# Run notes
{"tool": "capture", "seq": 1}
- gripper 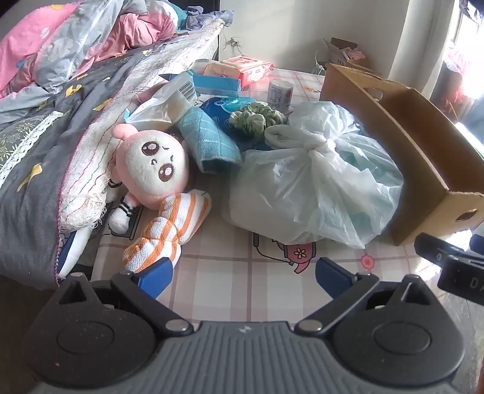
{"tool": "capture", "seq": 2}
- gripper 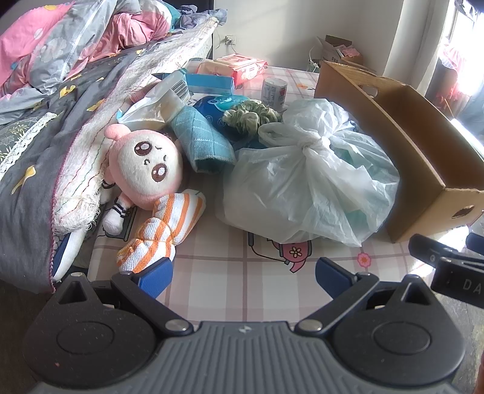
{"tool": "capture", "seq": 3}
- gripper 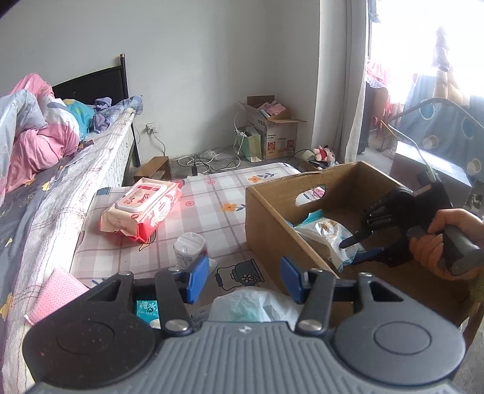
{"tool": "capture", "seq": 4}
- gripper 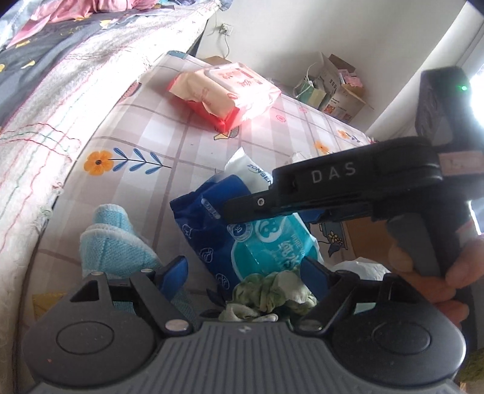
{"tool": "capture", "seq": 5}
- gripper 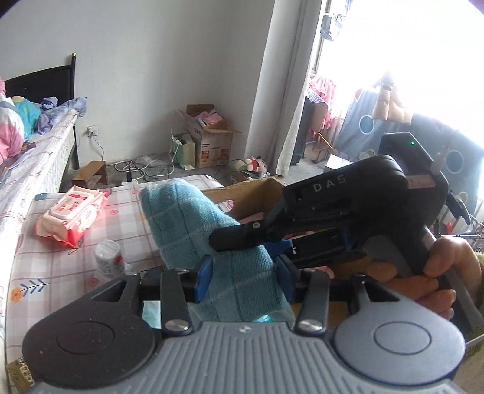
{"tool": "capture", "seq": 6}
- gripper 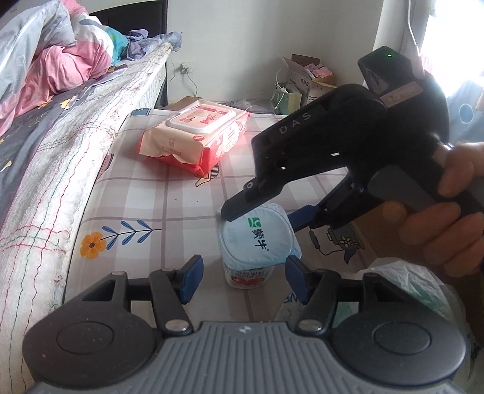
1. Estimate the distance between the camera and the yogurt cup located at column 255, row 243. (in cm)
17.2 cm
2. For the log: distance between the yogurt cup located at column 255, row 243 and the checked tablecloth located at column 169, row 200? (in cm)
15.2 cm
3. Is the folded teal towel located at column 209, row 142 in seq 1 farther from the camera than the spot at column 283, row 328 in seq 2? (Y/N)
Y
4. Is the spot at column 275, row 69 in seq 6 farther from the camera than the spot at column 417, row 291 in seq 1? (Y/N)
Y
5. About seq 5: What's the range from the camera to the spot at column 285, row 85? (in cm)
158.5 cm
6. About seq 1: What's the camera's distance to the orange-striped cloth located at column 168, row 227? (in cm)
21.0 cm
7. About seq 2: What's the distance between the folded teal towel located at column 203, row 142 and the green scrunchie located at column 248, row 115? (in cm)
8.0 cm
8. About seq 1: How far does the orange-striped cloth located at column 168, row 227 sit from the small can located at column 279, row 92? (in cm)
34.9 cm
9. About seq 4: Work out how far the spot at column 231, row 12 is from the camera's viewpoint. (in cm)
120.3 cm
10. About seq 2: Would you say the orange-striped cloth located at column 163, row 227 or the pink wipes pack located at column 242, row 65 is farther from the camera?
the pink wipes pack
